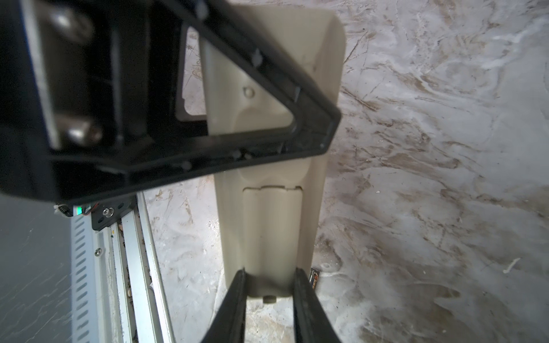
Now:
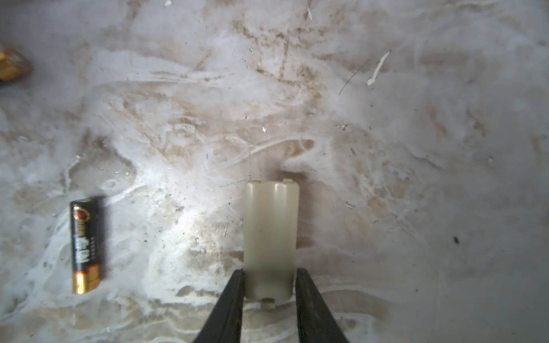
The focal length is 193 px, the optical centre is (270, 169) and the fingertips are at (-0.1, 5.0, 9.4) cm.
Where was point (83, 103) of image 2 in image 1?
[324, 221]
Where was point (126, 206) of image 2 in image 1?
[331, 281]
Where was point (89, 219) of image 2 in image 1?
[316, 281]
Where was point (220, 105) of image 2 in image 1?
[398, 248]
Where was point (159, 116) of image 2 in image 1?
[362, 241]
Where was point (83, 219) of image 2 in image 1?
[315, 280]
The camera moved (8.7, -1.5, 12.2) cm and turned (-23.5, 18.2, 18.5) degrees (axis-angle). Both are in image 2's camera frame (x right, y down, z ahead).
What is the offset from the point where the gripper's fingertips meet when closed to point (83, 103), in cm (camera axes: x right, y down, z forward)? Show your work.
Same point in image 1: (324, 221)
Lens distortion: small
Corrected for the turn = (324, 221) rotated by (23.5, -18.2, -18.5) degrees = (262, 132)
Disparity in x = 262 - 83 = 179 px
Pixels from centre = 262 - 270 = -8 px
Depth = (focal length · move right - pixels from centre · move ahead) / disparity = (193 · 8.7 - (-8) · 12.2) / 179 = (1679.1 - (-97.6)) / 179 = 1776.7 / 179 = 9.9 cm
Right of the camera ≈ -9.6 cm
Down from the camera ≈ -3.2 cm
From the fingertips = (right, down, depth) - fingertips = (-9.6, -3.2, 9.9) - (-0.1, 5.0, 9.4) = (-9.5, -8.2, 0.5) cm
Between the fingers? no
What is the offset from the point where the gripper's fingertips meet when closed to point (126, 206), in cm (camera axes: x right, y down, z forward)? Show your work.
Same point in image 1: (331, 281)
Lens distortion: small
Corrected for the turn = (331, 281) rotated by (23.5, -18.2, -18.5) degrees = (280, 177)
Disparity in x = 280 - 126 = 154 px
Pixels from centre = 280 - 270 = 10 px
Depth = (focal length · move right - pixels from centre · move ahead) / disparity = (193 · 8.7 - 10 · 12.2) / 154 = (1679.1 - 122) / 154 = 1557.1 / 154 = 10.1 cm
Right of the camera = (x - centre x) · depth / focal length = (126 - 270) · 10.1 / 193 = -7.5 cm
Down from the camera = (y - centre y) · depth / focal length = (206 - 169) · 10.1 / 193 = 1.9 cm
From the fingertips = (right, down, depth) - fingertips = (-7.5, 1.9, 10.1) - (-0.1, 5.0, 9.4) = (-7.4, -3.1, 0.7) cm
Between the fingers? no
